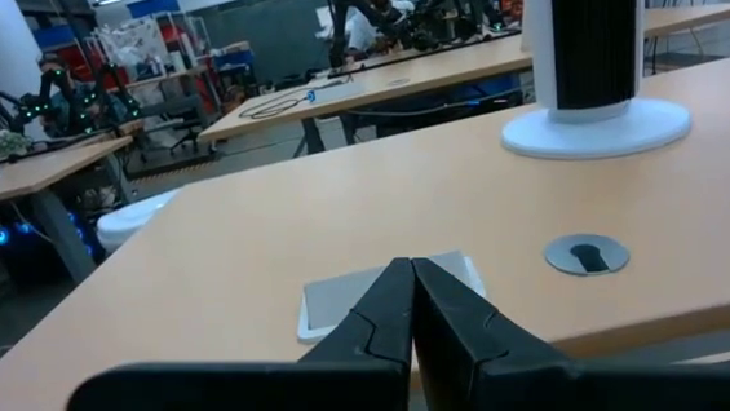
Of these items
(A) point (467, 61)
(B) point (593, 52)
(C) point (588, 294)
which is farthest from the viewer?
(A) point (467, 61)

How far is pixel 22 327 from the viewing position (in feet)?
6.876

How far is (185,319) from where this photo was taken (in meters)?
0.473

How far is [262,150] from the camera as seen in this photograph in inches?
157.46

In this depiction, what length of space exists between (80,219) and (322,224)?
7.227 feet

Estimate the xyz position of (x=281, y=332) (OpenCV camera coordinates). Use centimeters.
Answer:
(-8.2, 12.4, 41.1)

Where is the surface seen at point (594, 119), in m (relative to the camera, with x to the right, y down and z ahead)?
(0.373, -0.139, 0.666)

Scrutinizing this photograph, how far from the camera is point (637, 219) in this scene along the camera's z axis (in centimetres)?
44.3

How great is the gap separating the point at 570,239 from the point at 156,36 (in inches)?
220.34

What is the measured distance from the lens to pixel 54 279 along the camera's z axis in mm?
2469

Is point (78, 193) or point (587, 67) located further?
point (78, 193)

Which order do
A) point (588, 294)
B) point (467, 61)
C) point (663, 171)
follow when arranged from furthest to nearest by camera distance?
1. point (467, 61)
2. point (663, 171)
3. point (588, 294)

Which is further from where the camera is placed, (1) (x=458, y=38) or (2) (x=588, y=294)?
(1) (x=458, y=38)

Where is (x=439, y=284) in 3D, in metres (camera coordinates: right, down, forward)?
(0.016, 0.017, 0.087)

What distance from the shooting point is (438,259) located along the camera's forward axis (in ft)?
1.486

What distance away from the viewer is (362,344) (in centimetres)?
6.2

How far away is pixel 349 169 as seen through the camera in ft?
2.678

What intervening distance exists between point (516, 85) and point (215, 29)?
4.913 meters

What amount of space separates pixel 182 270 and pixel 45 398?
212 millimetres

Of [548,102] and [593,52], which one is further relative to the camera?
[548,102]

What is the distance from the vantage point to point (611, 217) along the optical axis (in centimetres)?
45.5

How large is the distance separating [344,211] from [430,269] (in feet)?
1.804

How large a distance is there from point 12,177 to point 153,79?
3.302 m
